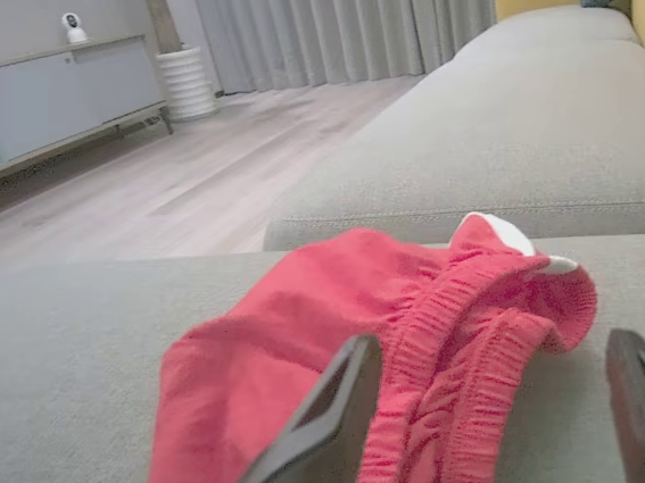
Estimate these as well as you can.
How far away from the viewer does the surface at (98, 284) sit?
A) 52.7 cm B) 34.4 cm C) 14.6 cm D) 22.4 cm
A)
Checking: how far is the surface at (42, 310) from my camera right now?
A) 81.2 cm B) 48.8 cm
B)
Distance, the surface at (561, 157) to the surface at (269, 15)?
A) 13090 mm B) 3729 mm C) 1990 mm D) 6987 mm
B)
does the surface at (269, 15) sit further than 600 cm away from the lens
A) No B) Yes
A)
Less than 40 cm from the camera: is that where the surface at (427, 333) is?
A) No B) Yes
B)
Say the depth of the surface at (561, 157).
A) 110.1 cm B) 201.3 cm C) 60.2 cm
C)
